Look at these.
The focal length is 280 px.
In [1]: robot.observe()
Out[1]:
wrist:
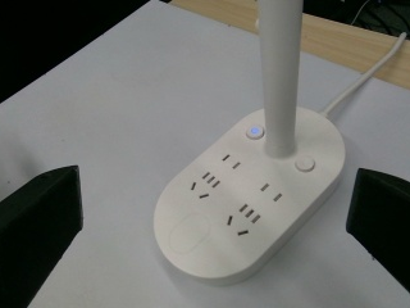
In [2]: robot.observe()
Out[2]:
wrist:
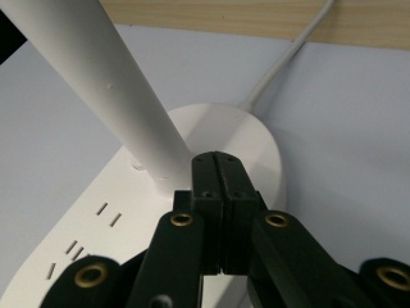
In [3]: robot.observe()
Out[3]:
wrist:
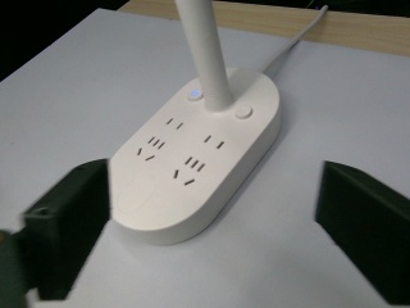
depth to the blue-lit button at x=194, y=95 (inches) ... 10
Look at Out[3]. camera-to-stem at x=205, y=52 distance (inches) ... 8
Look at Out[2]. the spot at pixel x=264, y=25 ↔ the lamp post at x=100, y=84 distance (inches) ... 9
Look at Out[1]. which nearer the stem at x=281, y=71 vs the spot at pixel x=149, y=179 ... stem at x=281, y=71
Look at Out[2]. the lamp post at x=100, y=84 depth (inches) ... 3
